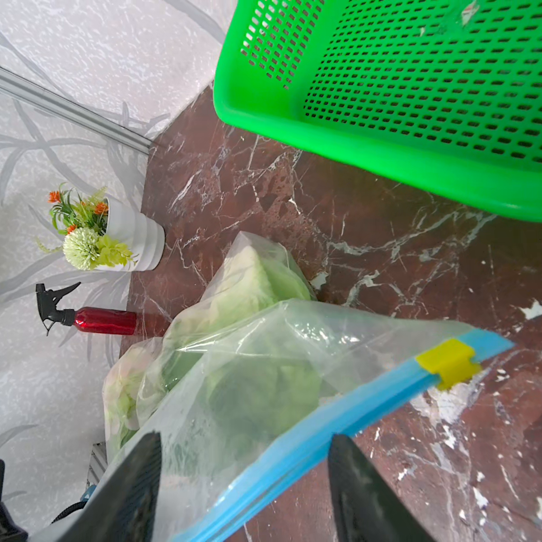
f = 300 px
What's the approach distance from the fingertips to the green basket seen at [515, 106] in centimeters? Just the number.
16.2
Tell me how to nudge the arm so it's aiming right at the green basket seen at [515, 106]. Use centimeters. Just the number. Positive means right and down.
(17.7, -9.0)
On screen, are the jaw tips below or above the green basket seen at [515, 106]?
below
